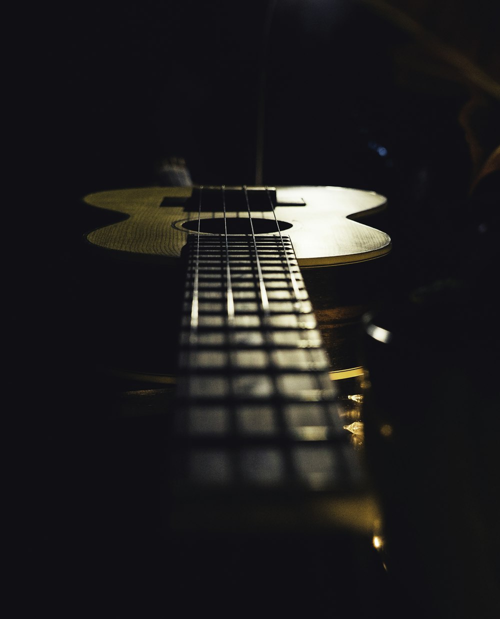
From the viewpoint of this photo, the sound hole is 35 centimetres away.
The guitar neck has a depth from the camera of 18 centimetres.
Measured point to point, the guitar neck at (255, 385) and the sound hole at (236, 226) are 19 centimetres apart.
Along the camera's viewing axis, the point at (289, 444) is 16 centimetres out.
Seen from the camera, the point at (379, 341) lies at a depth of 20 centimetres.
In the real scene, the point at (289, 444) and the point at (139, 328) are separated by 15 centimetres, point to point.
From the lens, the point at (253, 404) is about 17 centimetres away.
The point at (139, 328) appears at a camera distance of 29 centimetres.
